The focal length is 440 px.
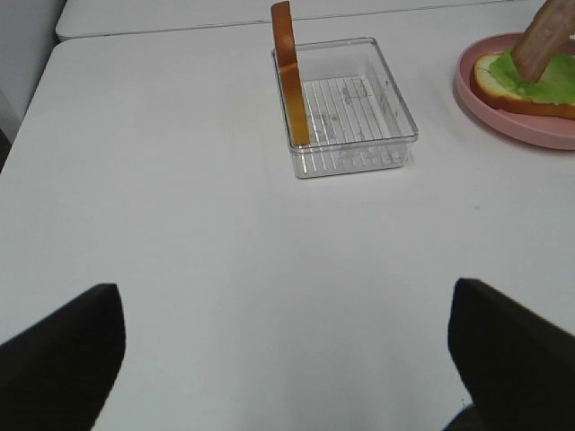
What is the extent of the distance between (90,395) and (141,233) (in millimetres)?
356

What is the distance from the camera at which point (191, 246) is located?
43.1 cm

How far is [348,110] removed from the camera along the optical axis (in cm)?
55.7

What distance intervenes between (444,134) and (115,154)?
15.17 inches

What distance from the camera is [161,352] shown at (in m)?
0.365

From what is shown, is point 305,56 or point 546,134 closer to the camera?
point 546,134

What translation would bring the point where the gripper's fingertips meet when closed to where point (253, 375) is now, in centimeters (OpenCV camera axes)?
(-2.5, 10.9, 22.9)

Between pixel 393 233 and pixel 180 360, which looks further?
pixel 393 233

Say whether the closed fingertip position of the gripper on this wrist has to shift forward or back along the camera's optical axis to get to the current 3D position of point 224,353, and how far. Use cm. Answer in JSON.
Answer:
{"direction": "forward", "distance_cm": 24.2}

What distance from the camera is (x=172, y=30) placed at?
0.691m

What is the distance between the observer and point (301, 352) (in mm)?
361

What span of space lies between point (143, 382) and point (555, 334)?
331 mm

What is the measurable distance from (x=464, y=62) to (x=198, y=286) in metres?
0.439

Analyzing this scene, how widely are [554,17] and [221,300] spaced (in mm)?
454

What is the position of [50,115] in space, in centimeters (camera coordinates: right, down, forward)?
(-29.8, -10.2, 56.8)

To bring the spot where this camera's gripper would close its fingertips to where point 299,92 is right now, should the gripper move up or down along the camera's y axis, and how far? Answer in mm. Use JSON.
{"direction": "up", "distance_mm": 139}

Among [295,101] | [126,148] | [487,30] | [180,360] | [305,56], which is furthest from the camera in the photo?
[487,30]

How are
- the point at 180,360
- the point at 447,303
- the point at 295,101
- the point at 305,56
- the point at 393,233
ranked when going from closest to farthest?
1. the point at 180,360
2. the point at 447,303
3. the point at 393,233
4. the point at 295,101
5. the point at 305,56

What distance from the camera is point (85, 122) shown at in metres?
0.556

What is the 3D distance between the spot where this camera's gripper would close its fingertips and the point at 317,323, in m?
0.267

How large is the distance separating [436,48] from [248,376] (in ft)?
1.699

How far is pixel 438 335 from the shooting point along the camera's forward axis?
0.366 m

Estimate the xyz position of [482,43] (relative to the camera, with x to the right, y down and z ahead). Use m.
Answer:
(0.259, -0.202, 0.591)

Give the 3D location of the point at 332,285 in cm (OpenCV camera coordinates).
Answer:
(4.2, 8.0, 39.9)

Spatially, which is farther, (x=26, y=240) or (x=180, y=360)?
(x=26, y=240)

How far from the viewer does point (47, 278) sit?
0.413 meters

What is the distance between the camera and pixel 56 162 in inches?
20.15
